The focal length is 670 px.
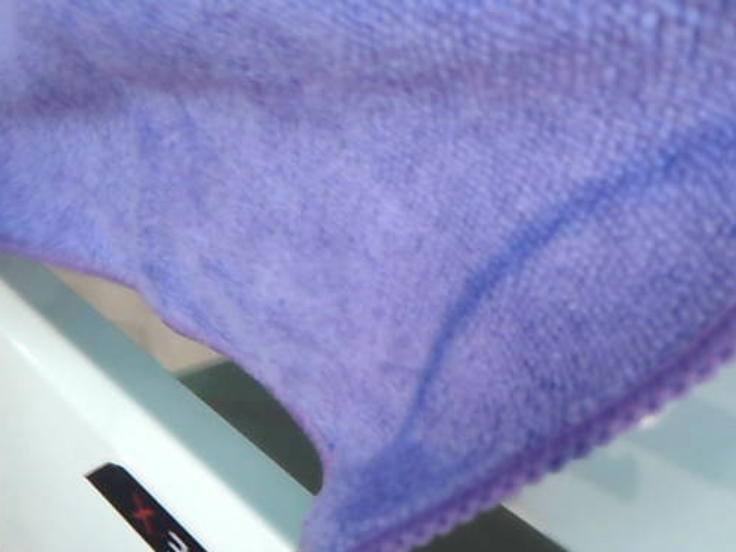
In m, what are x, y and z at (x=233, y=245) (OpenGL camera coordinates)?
(-0.032, 0.007, -0.160)

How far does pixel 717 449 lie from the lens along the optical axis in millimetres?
100

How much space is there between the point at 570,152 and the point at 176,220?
0.358ft

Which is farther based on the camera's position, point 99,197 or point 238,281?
point 99,197

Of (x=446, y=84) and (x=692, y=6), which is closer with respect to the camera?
(x=692, y=6)

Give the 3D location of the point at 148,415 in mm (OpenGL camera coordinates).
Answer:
(-82, -52, -254)

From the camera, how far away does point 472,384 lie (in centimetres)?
11.7

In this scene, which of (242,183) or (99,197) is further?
(99,197)

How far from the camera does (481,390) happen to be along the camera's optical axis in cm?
11.6

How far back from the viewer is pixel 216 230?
163 mm

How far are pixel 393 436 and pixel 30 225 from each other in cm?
14.0

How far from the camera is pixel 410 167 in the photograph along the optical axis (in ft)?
0.392

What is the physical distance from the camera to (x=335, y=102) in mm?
123

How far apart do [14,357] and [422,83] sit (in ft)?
0.856

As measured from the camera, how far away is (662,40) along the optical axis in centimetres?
8.4

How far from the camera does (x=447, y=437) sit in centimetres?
12.2
